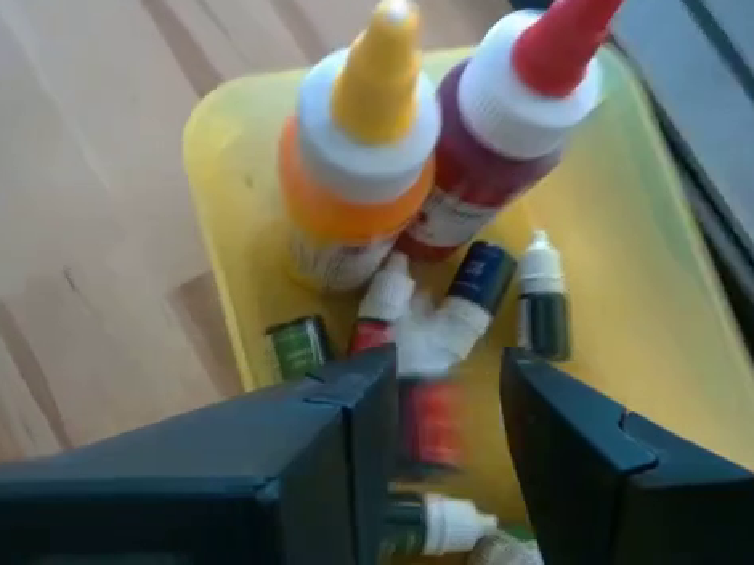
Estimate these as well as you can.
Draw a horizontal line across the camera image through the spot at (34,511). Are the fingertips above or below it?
Above.
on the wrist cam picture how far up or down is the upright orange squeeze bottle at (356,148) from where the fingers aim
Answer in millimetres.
Up by 44 mm.
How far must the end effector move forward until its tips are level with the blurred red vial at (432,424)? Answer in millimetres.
40 mm.
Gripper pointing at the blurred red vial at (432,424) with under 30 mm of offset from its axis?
No.
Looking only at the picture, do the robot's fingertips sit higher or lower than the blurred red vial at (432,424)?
Higher.
